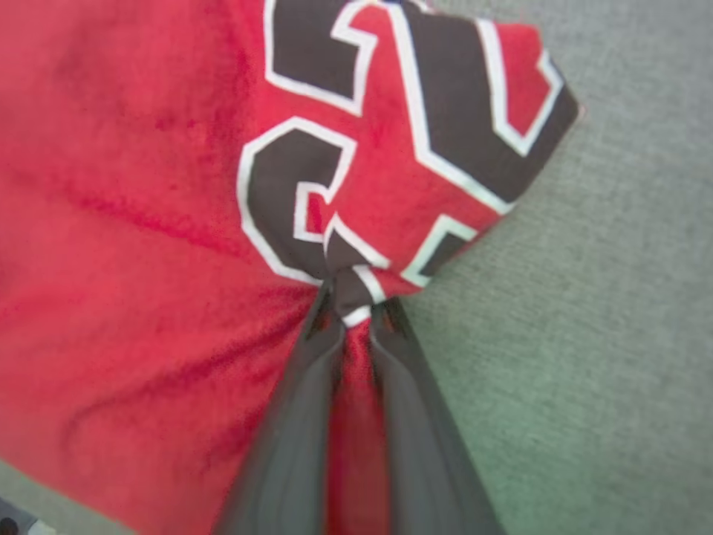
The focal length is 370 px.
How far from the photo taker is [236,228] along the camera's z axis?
0.101m

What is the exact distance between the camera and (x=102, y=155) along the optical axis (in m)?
0.104

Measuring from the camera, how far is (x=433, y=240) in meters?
0.077

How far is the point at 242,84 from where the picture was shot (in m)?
0.099

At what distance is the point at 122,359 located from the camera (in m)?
0.102

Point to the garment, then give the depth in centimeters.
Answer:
(100, 222), 10.5 centimeters

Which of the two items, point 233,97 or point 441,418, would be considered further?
point 233,97

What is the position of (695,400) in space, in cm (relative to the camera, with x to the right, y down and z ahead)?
(8.6, 3.4, 9.0)

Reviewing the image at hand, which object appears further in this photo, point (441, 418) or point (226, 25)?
point (226, 25)

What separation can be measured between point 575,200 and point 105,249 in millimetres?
130

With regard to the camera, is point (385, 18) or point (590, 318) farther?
point (590, 318)

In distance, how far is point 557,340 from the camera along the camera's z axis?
0.303ft

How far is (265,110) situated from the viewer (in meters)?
0.095

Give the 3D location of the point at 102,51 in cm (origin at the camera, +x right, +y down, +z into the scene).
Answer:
(-7.6, -6.4, 10.3)

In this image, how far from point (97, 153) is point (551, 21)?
0.435ft

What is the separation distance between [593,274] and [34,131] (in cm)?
16.5

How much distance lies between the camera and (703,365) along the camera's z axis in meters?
0.090
